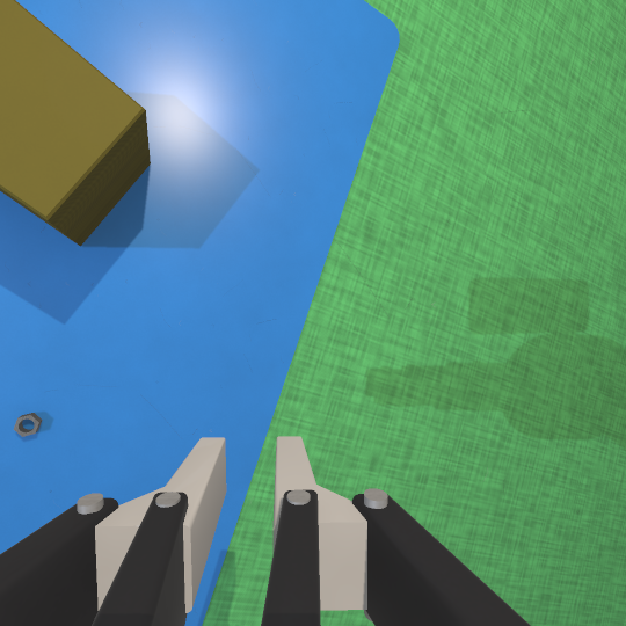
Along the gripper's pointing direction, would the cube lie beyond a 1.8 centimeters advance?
Yes
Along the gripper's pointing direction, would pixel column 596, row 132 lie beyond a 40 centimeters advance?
No
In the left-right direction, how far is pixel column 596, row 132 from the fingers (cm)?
right by 28.8
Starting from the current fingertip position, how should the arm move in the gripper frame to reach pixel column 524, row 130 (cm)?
right by 20.6; up by 18.4; forward by 19.2
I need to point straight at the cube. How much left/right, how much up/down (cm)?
left by 8.4; up by 11.6
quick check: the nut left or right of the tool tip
left
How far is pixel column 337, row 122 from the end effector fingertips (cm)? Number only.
21.9
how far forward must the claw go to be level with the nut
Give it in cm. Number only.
7.2
